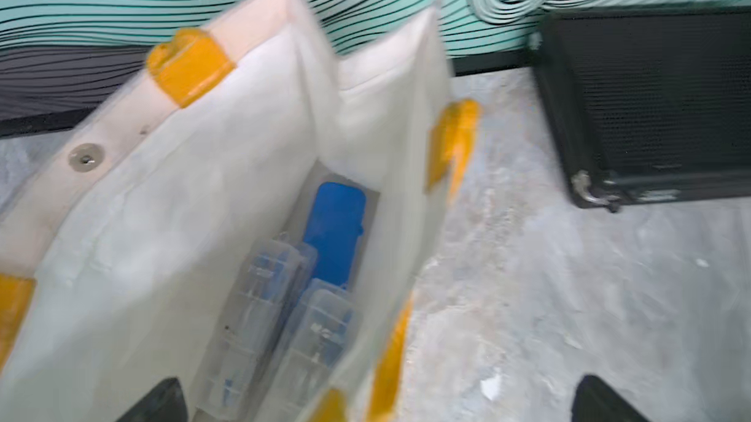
After the wrist spins the camera 180 degrees about its viewing axis, where does the canvas bag at pixel x=135, y=222 appear, left or right?
Answer:
Right
Which side should I shove the canvas bag at pixel x=135, y=222 from, right or left, so it slides out of the frame across the more distant side edge?
Answer:
Left
